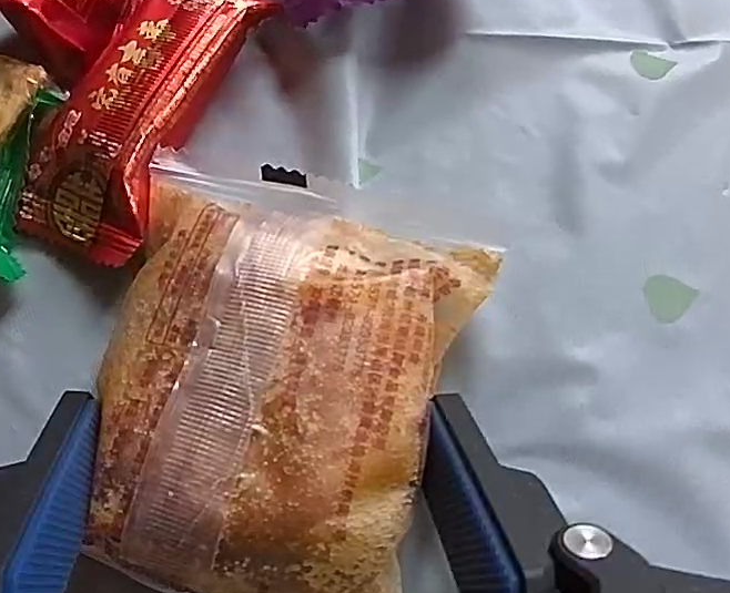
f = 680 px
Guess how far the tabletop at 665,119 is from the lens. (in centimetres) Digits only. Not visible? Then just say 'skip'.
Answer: 15.5
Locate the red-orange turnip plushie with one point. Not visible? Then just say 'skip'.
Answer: skip
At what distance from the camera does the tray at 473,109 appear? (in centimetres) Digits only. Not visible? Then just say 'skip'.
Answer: skip
